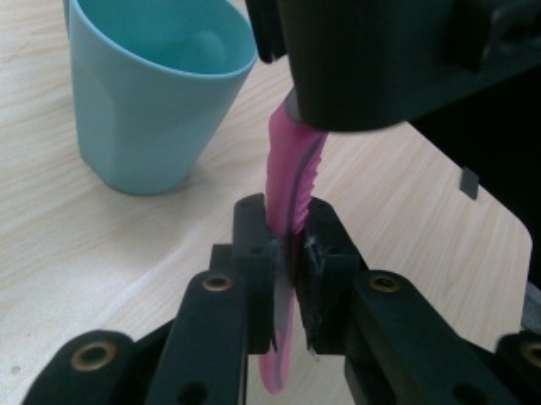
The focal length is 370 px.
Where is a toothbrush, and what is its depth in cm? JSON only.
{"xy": [296, 139], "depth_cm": 6.9}
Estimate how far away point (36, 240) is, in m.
0.187
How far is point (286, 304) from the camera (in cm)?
9.5
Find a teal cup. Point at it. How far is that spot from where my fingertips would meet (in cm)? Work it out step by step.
Where the fingertips would meet: at (278, 223), depth ≈ 11.2 cm
Teal cup: at (164, 51), depth ≈ 22.1 cm
Ahead = object depth − fingertip depth = 22.1 − 11.2 = 10.9 cm
Right of the fingertips ≈ -5.8 cm
Down from the fingertips ≈ -9.8 cm
Distance = √(ahead² + right² + down²) = √(10.9² + (-5.8)² + (-9.8)²) = 15.8 cm
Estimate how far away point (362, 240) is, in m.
0.281
